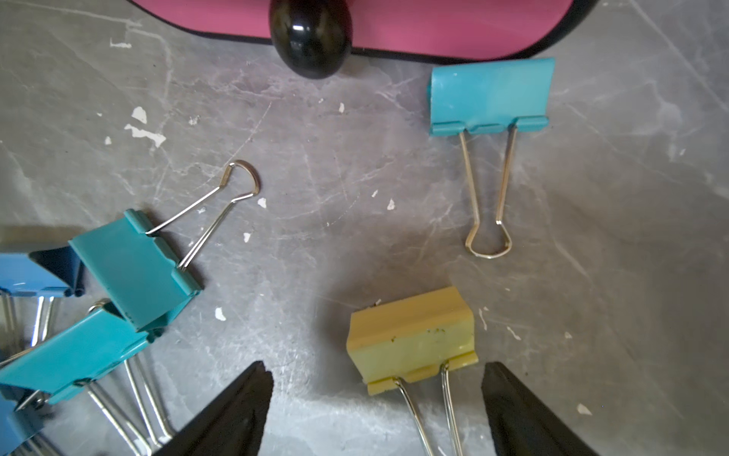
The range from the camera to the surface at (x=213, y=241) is 13 cm.
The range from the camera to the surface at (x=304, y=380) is 12 cm.
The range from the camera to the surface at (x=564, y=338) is 12 cm.
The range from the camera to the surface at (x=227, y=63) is 13 cm.
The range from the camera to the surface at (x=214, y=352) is 13 cm.
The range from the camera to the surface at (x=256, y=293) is 13 cm.
